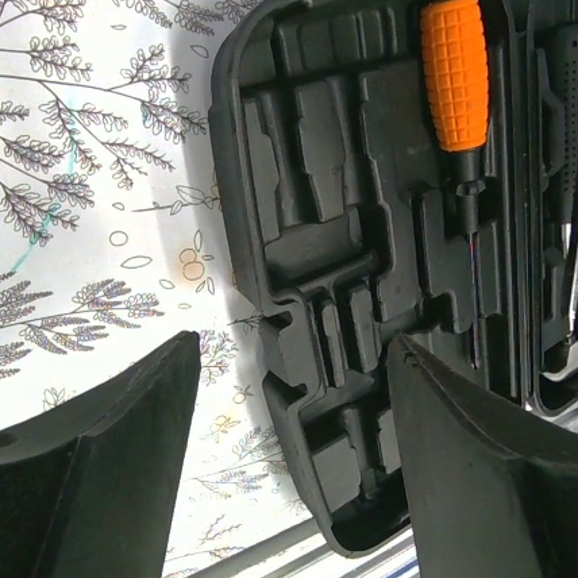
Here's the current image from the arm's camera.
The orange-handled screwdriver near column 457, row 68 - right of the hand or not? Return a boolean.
True
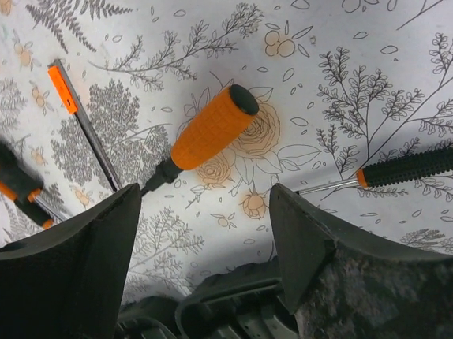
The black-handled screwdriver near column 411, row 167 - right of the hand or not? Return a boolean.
True
